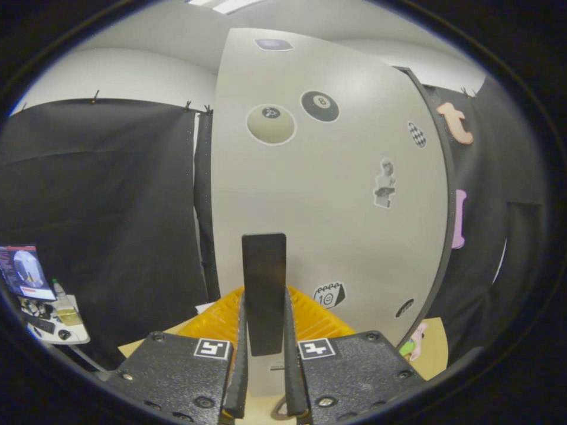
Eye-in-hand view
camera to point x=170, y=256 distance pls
93.7 cm
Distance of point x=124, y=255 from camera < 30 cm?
nope
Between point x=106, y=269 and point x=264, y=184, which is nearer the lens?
point x=264, y=184
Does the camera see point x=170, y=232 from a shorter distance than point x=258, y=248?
nope
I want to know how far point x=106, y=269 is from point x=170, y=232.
48.4 cm
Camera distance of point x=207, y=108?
105.1 cm
